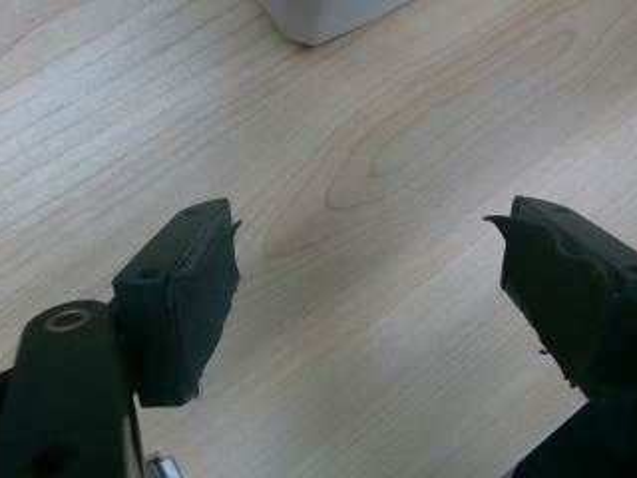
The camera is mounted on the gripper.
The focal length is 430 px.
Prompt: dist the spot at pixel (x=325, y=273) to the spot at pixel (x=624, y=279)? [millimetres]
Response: 110 millimetres

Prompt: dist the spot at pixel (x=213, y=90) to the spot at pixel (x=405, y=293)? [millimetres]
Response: 107 millimetres

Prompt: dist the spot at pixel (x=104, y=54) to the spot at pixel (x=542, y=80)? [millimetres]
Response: 172 millimetres

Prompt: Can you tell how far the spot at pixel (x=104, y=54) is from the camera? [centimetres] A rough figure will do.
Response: 16 centimetres

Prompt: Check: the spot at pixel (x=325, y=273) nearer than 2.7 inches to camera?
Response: No

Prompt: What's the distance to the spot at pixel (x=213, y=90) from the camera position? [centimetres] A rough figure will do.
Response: 16 centimetres

